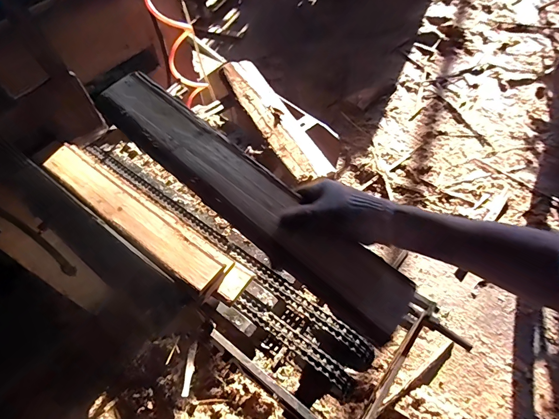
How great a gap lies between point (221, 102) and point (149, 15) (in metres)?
0.309

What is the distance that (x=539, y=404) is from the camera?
3.974 ft

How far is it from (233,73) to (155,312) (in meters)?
0.661

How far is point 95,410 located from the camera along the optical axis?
1218mm

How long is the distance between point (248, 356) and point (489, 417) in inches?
43.19

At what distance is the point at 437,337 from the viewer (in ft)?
4.456

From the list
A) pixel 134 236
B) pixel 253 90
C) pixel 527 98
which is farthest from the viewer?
pixel 527 98

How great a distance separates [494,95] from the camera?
219.7cm

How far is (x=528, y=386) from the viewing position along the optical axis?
125.5 centimetres

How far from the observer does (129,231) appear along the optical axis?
0.586 m

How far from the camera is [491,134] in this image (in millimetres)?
2010

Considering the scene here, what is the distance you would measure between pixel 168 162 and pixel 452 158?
5.998ft

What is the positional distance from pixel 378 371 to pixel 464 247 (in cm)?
103.7

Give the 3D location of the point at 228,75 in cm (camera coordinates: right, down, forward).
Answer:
(-14.1, -37.0, 95.0)

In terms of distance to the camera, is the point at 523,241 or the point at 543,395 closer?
the point at 523,241

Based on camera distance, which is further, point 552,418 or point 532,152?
point 532,152

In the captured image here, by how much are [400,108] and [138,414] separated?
2053 mm

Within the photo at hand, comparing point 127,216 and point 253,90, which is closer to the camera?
point 127,216

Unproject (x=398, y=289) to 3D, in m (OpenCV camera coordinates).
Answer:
(0.151, 0.103, 0.450)

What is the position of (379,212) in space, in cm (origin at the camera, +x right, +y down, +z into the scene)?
(12.1, 0.4, 42.9)

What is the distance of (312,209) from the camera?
0.442 meters

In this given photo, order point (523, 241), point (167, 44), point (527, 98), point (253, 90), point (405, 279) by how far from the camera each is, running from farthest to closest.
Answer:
point (527, 98) → point (167, 44) → point (253, 90) → point (405, 279) → point (523, 241)

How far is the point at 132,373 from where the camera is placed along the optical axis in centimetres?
128.4
